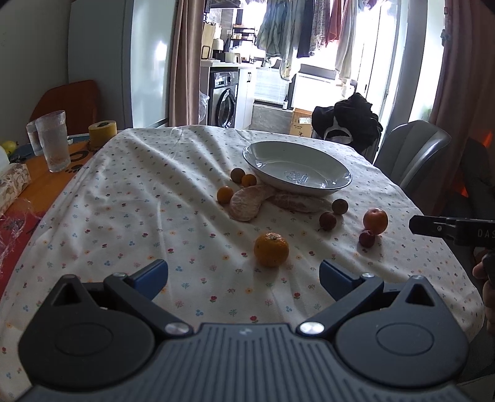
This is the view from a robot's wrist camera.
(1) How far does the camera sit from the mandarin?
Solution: 24.5 cm
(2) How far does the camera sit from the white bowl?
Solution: 45.7 cm
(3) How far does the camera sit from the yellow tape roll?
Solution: 48.3 cm
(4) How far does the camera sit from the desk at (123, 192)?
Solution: 34.2 cm
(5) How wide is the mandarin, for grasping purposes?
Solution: 3.9 cm
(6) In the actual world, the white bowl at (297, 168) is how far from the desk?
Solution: 33.1 cm
